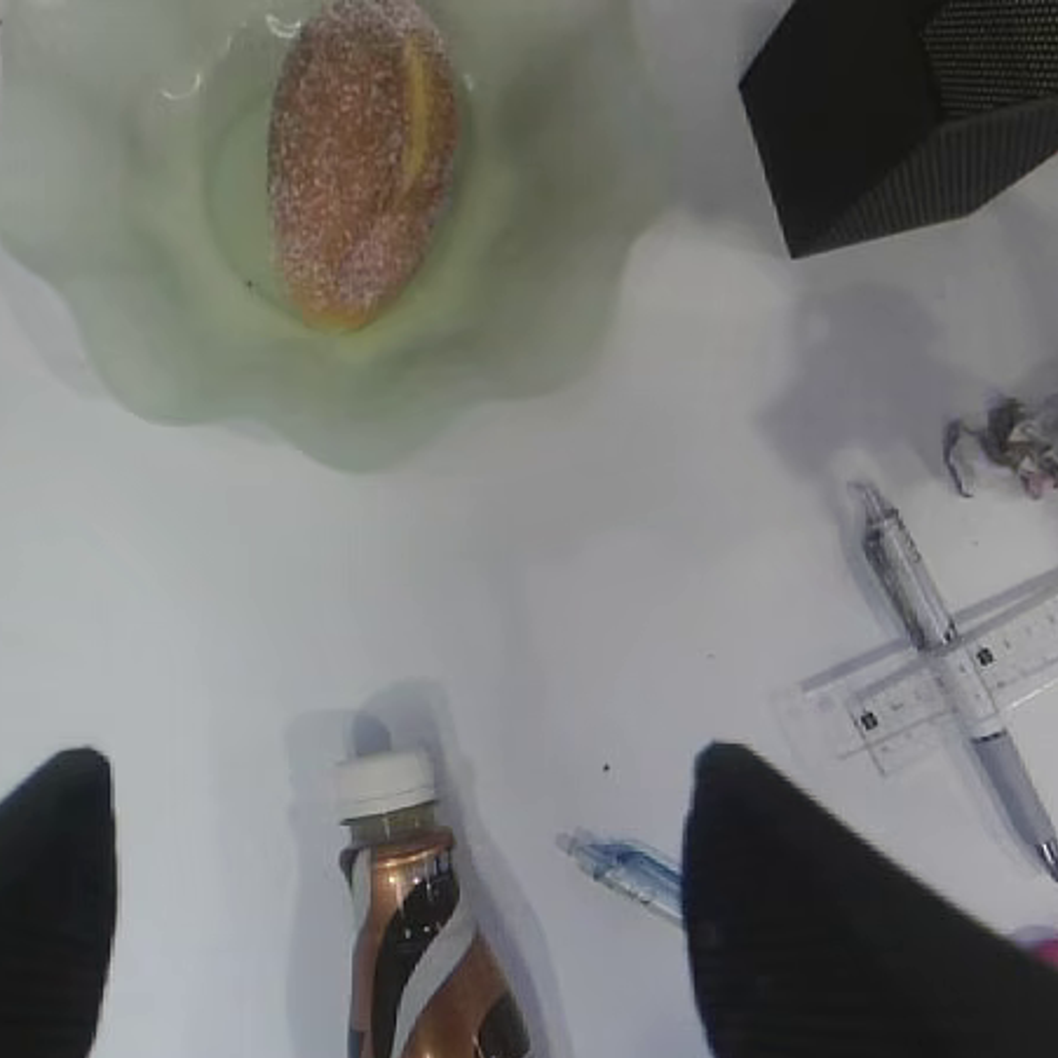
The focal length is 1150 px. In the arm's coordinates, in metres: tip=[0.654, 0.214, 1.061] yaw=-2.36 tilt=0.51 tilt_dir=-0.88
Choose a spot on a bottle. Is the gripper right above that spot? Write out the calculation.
Bottle: pixel (437, 1049)
Where the gripper would land: (348, 725)
Offset right in the picture ≈ 0.027 m
Offset up in the picture ≈ -0.090 m
Picture right, in the arm's axes = (cos(yaw), sin(yaw)) = (cos(-2.36), sin(-2.36)) = (-0.710, -0.704)
Picture up, in the arm's axes = (-sin(yaw), cos(yaw)) = (0.704, -0.710)
Move = offset right · picture right + offset up · picture up = 0.027 · (-0.710, -0.704) + (-0.090) · (0.704, -0.710) = (-0.083, 0.045) m
Goal = tip + move = (0.654, 0.214) + (-0.083, 0.045) = (0.571, 0.259) m
Length of the move = √((-0.083)² + 0.045²) = 0.094 m
Lined up (within 0.02 m)? 0.094 ≥ 0.02, so no
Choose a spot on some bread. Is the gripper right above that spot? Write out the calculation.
Bread: pixel (364, 127)
Where the gripper would land: (348, 725)
Offset right in the picture ≈ 0.001 m
Offset up in the picture ≈ 0.186 m
Picture right, in the arm's axes = (cos(yaw), sin(yaw)) = (cos(-2.36), sin(-2.36)) = (-0.710, -0.704)
Picture up, in the arm's axes = (-sin(yaw), cos(yaw)) = (0.704, -0.710)
Move = offset right · picture right + offset up · picture up = 0.001 · (-0.710, -0.704) + 0.186 · (0.704, -0.710) = (0.130, -0.133) m
Goal = tip + move = (0.654, 0.214) + (0.130, -0.133) = (0.784, 0.081) m
Length of the move = √(0.130² + (-0.133)²) = 0.186 m
Lined up (within 0.02 m)? 0.186 ≥ 0.02, so no
